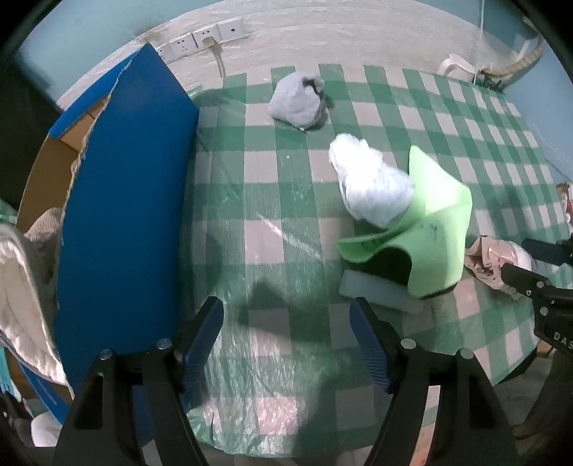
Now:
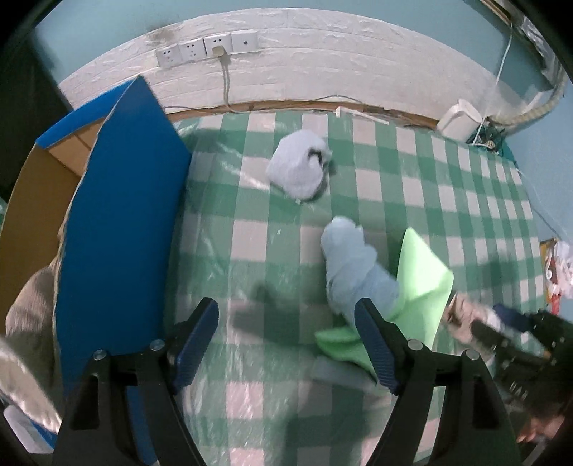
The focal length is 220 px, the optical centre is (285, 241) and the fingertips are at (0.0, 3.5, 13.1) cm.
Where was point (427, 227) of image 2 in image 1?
[432, 146]
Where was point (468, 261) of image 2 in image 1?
[481, 180]
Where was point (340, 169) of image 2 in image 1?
[337, 103]
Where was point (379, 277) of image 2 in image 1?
[389, 170]
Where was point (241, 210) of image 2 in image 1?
[250, 144]
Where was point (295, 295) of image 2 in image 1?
[312, 209]
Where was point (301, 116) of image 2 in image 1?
[294, 67]
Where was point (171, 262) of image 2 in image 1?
[186, 197]
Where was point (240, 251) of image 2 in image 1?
[252, 177]
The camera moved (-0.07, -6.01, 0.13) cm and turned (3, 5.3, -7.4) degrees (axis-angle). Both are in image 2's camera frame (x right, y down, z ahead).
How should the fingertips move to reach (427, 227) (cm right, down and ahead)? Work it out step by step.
Same point in image 1: (432, 146)
Lens distortion: too large to triangulate
Depth ≈ 21.3 cm
Right of the camera ≈ 16.2 cm
Down from the camera ≈ -1.7 cm
From the fingertips = (right, down, depth) − fingertips = (16.2, -1.7, 21.3) − (0.0, 3.5, 13.1) = (16.2, -5.2, 8.2) cm
If I closed now, would that point be between the fingertips? no
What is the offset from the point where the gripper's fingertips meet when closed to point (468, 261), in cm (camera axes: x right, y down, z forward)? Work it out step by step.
Same point in image 1: (481, 180)
Lens distortion: too large to triangulate
Depth ≈ 20.5 cm
Right of the camera ≈ 23.0 cm
Down from the camera ≈ 2.5 cm
From the fingertips = (right, down, depth) − fingertips = (23.0, 2.5, 20.5) − (0.0, 3.5, 13.1) = (23.0, -1.0, 7.4) cm
If I closed now, would that point be between the fingertips? no
